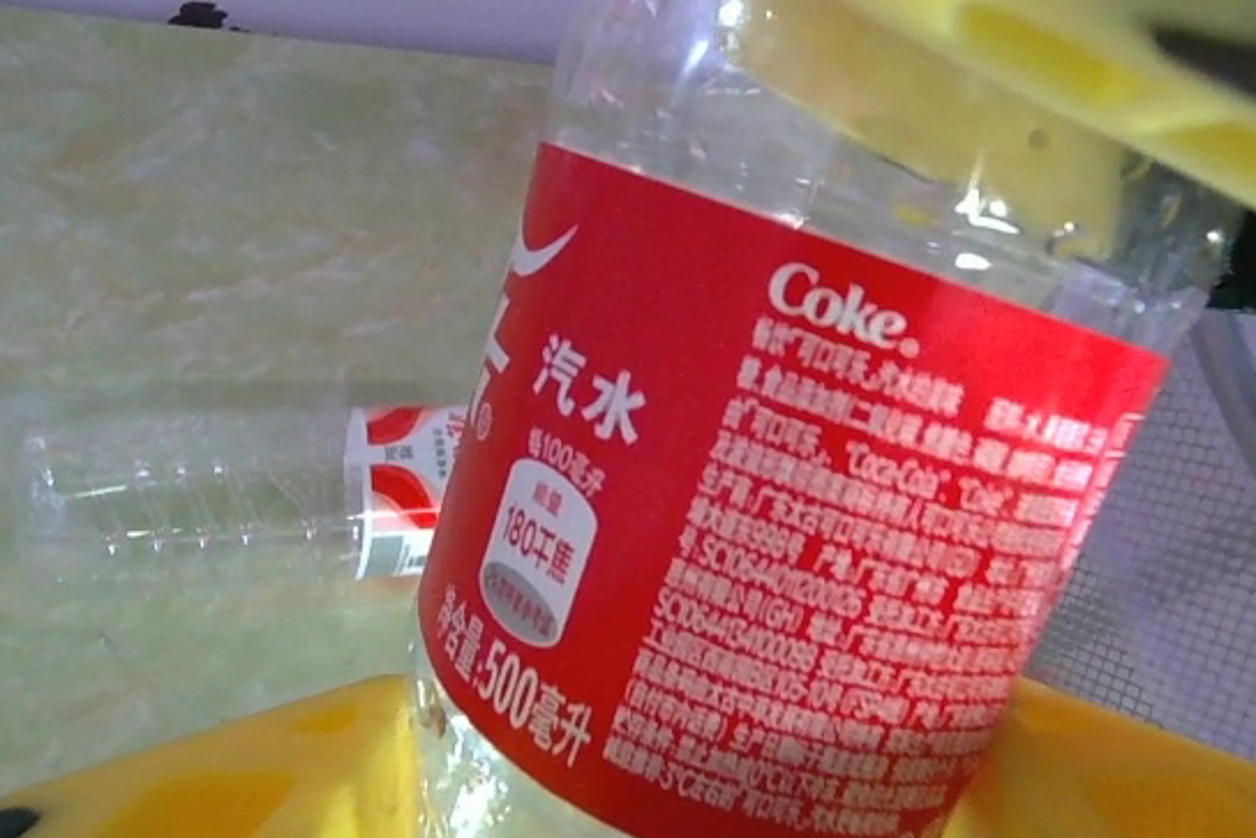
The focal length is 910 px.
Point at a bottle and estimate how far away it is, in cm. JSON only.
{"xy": [843, 312], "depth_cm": 5.8}
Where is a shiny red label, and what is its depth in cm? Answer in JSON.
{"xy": [783, 476], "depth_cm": 6.1}
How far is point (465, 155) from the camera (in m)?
0.520
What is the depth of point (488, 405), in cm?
7.5
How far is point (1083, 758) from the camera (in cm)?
7.3
